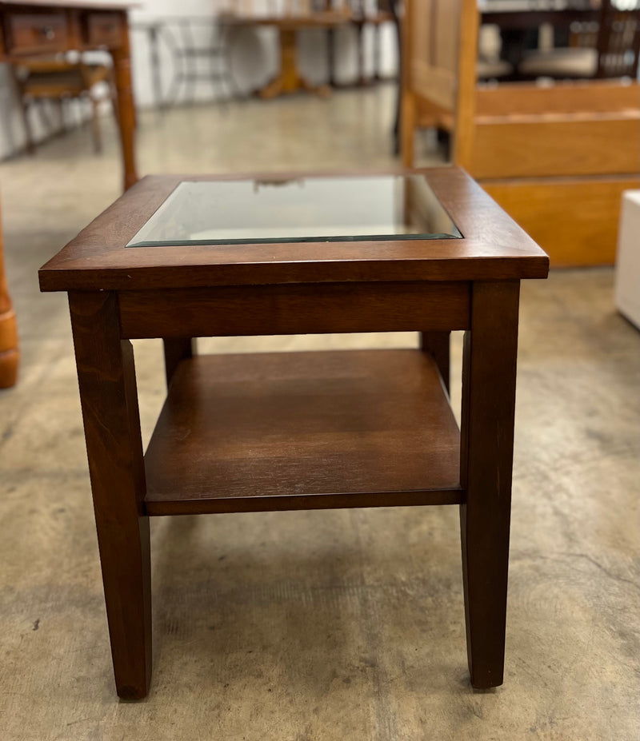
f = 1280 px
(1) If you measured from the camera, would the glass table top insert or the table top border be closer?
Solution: The table top border
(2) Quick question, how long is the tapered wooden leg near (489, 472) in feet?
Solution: 1.5 ft
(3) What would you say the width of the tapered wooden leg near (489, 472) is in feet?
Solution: 0.2 ft
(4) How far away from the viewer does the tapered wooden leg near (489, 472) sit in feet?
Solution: 4.8 ft
